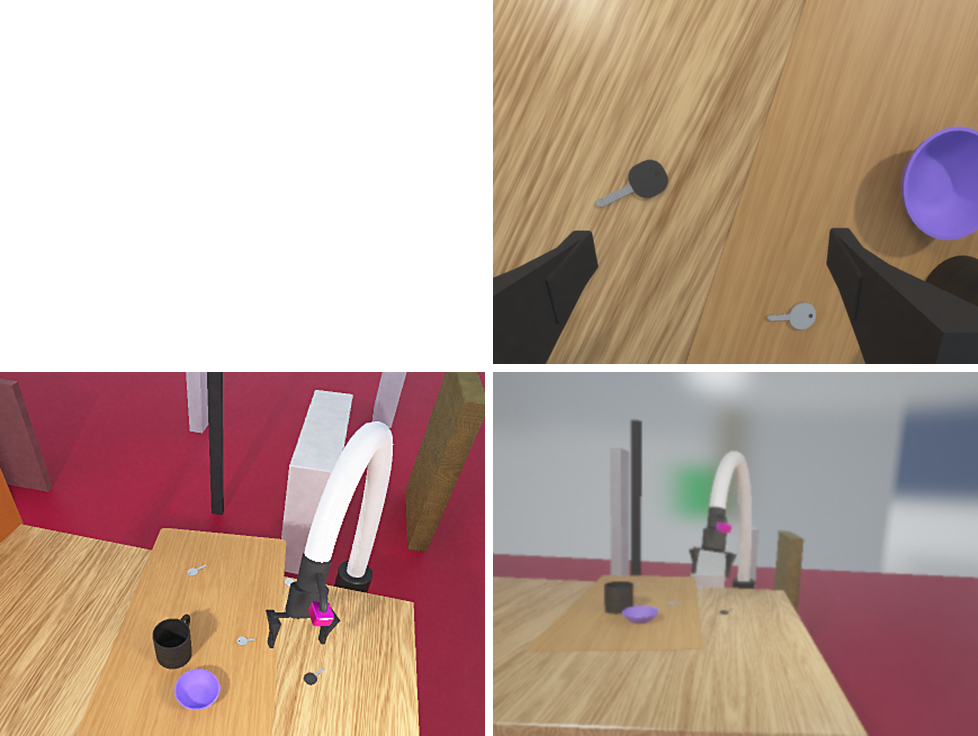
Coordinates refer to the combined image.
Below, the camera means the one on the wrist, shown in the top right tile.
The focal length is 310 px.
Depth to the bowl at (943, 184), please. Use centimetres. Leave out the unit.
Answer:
27.1
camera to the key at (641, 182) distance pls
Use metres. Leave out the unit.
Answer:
0.231
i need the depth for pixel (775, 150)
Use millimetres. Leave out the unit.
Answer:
247
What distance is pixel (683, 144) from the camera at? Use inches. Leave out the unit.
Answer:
9.3
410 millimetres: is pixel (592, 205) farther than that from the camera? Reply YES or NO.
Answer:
NO
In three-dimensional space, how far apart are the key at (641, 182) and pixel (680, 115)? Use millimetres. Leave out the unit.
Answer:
59
